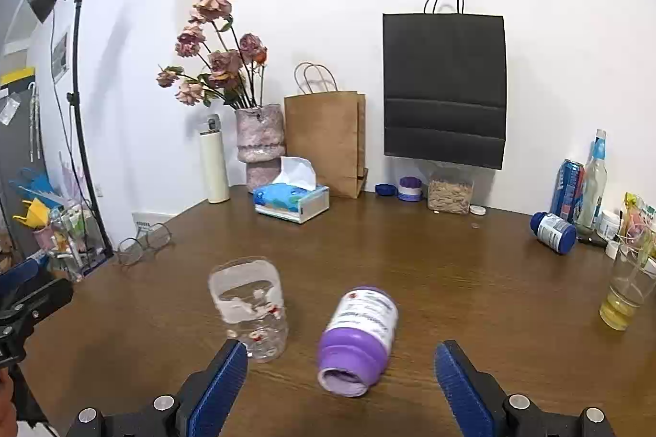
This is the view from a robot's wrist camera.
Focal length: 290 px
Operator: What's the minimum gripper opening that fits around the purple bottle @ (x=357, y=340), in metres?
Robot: 0.062
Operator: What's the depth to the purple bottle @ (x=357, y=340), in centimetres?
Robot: 23.9
